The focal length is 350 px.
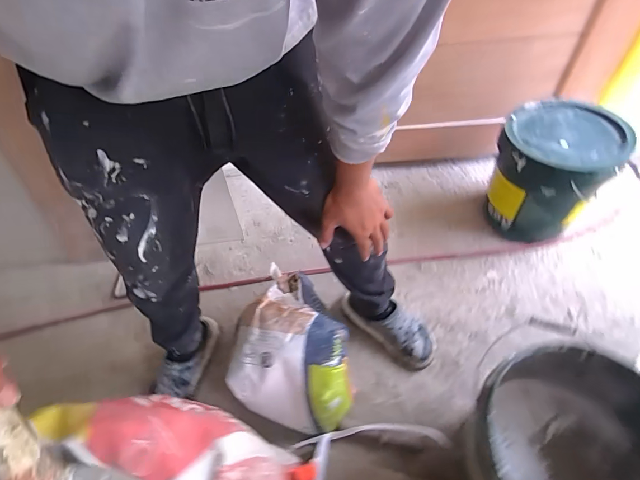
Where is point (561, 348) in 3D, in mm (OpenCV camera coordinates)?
(403, 181, 587)

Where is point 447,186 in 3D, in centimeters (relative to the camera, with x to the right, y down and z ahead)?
(47.7, -20.0, 132.0)

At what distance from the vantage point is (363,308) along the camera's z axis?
950 millimetres

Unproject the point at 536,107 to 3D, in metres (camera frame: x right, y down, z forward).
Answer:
(0.605, -0.371, 0.982)

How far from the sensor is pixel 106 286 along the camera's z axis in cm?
112.9

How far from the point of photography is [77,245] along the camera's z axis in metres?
1.150

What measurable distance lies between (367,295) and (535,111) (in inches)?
28.40

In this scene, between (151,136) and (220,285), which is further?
(220,285)

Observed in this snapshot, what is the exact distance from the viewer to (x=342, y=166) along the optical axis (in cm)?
54.1

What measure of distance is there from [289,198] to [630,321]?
953 millimetres

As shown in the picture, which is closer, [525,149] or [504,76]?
[525,149]

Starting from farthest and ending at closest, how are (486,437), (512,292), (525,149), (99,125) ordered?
(512,292) > (525,149) > (486,437) > (99,125)

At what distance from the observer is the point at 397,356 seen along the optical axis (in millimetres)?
901

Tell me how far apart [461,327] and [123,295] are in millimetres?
1017

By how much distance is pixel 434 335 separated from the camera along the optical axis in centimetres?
94.1

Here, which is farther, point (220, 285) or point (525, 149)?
point (220, 285)

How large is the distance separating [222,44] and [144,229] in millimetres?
372

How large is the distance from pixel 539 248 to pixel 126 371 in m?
1.269

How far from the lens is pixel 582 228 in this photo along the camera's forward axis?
3.693 ft

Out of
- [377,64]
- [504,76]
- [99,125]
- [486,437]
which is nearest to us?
[377,64]

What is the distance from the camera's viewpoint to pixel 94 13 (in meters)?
0.197

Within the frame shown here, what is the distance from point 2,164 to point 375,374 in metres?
1.180

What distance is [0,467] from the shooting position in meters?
0.293
